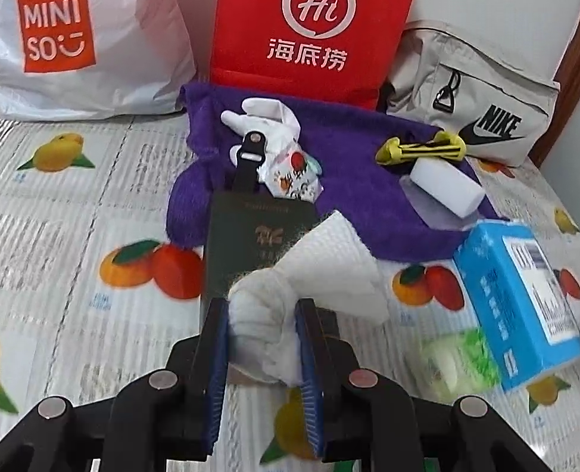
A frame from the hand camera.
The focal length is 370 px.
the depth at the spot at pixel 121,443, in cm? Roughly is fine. ~5 centimeters
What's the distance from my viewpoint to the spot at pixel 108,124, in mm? ~366 millimeters
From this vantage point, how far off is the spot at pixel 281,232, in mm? ~242 millimeters
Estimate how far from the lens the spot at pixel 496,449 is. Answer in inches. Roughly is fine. ~2 inches
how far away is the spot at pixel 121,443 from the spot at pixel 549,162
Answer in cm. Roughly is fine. ~93 centimeters
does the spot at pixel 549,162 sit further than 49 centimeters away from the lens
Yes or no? yes
